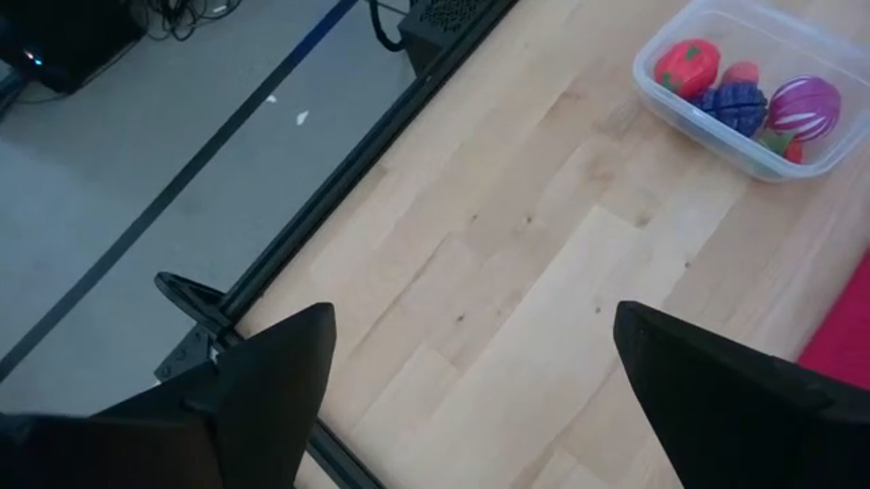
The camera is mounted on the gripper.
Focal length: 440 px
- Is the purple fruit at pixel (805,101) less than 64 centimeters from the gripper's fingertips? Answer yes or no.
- Yes.
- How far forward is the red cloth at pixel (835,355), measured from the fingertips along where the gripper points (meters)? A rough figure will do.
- Roughly 0.18 meters.
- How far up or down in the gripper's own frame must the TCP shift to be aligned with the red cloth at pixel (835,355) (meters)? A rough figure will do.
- Down 0.13 meters.
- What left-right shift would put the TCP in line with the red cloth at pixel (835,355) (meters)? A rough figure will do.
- Right 0.28 meters.
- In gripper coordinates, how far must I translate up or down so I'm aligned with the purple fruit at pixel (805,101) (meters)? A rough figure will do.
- Up 0.05 meters.
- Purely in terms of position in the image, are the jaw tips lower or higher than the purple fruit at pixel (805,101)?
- Lower.
